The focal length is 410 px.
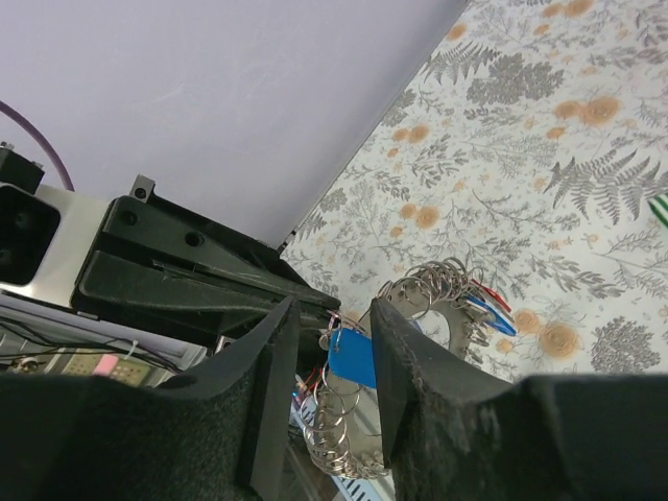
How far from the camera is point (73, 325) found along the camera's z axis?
726mm

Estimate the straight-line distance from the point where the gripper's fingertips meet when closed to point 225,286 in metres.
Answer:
0.07

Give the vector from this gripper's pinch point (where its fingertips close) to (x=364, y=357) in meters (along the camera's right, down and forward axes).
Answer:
(0.013, 0.028, 0.039)

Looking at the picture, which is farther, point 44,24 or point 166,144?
point 166,144

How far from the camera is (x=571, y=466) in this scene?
0.098 feet

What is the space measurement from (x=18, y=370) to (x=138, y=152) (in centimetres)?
88.1

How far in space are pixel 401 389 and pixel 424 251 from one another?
55.0cm

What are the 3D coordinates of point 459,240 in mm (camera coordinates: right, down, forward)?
(173, -21, 578)

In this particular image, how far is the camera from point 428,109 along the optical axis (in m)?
0.74

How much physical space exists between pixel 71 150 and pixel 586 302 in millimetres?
736

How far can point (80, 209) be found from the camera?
0.679ft

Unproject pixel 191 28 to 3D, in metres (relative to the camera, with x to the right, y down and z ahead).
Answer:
(-0.228, -0.353, 0.631)

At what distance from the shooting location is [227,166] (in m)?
0.76

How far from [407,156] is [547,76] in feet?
0.79

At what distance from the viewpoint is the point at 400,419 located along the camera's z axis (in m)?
0.07

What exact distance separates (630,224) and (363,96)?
0.56 meters

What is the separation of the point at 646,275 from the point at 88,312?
0.50 metres

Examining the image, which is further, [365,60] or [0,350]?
[365,60]

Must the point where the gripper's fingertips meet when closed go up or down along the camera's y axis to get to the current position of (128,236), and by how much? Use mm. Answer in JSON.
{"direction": "up", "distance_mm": 28}

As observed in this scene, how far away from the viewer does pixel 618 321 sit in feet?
1.38

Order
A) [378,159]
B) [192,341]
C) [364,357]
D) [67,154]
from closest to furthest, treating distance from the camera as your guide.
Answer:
[364,357] < [192,341] < [67,154] < [378,159]

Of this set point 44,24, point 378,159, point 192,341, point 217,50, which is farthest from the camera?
point 378,159

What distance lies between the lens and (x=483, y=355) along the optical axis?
0.49 meters

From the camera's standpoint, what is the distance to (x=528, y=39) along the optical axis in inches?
26.08

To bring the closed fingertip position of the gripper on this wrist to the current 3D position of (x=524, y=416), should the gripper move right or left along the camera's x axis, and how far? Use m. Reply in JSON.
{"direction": "right", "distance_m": 0.016}

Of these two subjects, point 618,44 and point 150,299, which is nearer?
point 150,299

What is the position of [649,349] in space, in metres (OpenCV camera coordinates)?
(0.304, 0.092, 0.393)
